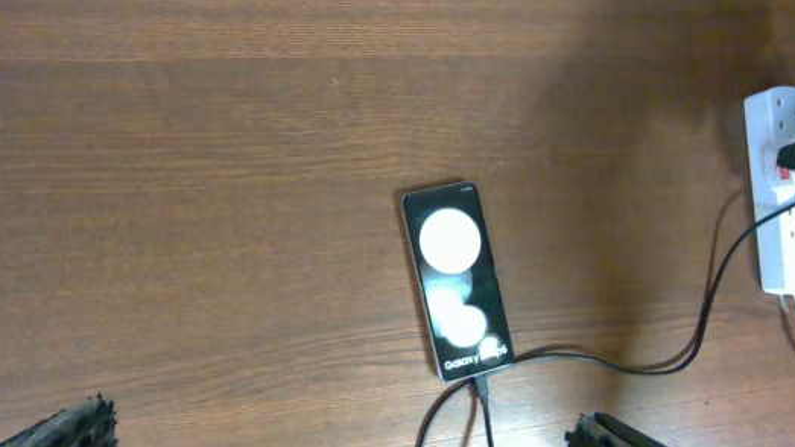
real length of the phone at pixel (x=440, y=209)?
about 16.6 centimeters

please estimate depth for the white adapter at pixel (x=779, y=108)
about 48.6 centimeters

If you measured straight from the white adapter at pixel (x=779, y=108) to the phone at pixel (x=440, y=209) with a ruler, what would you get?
about 36.9 centimeters

